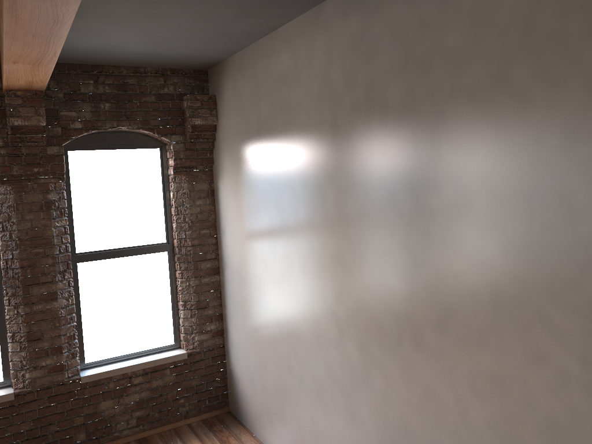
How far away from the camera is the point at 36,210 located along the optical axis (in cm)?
428

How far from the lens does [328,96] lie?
10.5 feet

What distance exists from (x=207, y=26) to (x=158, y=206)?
6.72 ft

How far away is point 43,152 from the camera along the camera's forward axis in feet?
13.8

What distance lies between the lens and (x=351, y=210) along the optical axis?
3079mm

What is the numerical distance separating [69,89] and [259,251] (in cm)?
212

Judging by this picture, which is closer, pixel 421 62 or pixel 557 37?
pixel 557 37

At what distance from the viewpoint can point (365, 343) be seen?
10.1 ft

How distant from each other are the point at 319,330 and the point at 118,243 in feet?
7.50

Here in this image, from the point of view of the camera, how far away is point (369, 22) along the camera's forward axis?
2.80m

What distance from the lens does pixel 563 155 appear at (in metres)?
1.89

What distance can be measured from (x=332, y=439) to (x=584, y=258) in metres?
2.29

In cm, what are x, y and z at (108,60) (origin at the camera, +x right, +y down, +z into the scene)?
(-158, -117, 433)

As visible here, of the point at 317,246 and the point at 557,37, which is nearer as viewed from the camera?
the point at 557,37

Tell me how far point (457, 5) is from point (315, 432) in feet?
9.65

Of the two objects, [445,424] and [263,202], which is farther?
[263,202]

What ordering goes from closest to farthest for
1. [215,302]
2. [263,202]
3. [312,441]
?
1. [312,441]
2. [263,202]
3. [215,302]

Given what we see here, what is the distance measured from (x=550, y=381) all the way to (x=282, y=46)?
267cm

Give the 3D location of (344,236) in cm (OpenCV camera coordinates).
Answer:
(30, 24, 316)

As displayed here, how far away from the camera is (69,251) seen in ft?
14.7

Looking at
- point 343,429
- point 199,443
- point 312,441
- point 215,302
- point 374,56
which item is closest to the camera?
point 374,56

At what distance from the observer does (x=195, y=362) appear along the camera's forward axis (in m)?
4.97

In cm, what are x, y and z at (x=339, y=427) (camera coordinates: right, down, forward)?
(29, 152, 339)
